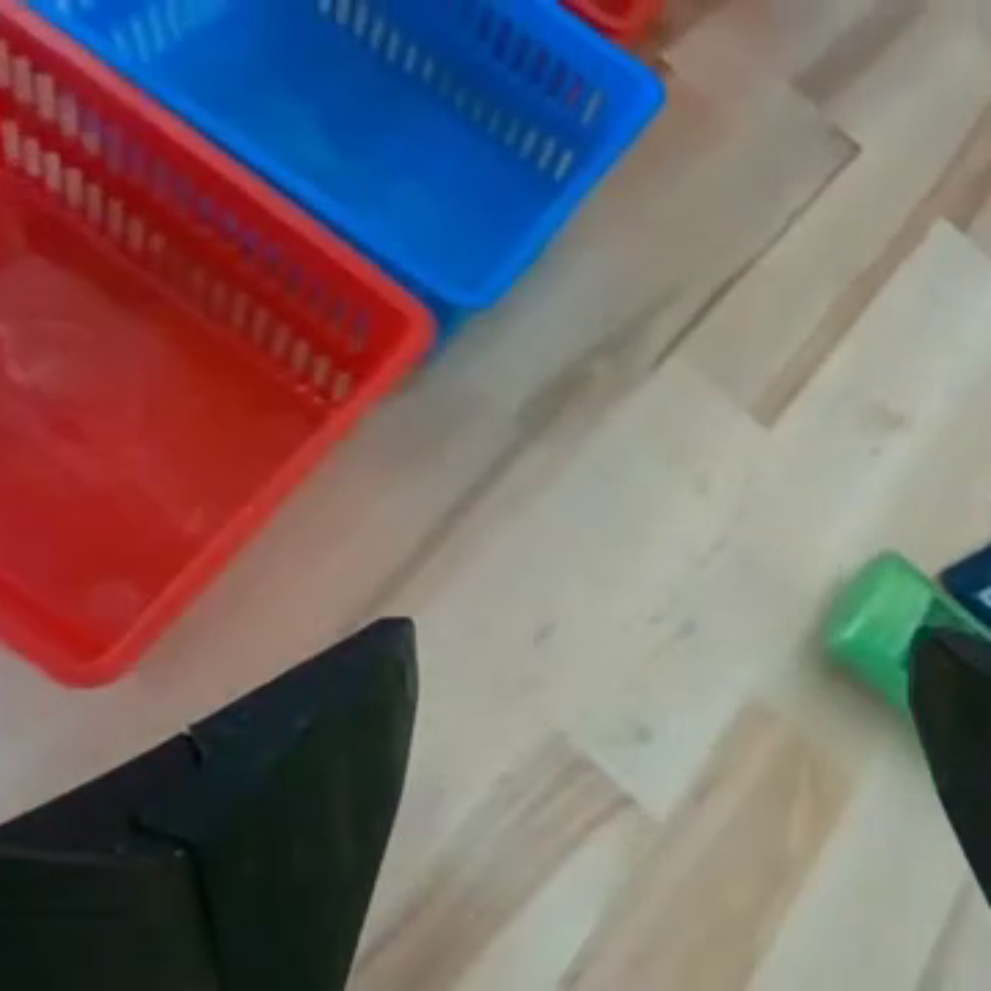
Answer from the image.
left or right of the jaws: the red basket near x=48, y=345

I'd say left.

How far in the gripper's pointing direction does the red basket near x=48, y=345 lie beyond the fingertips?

15.1 centimetres in the pointing direction.

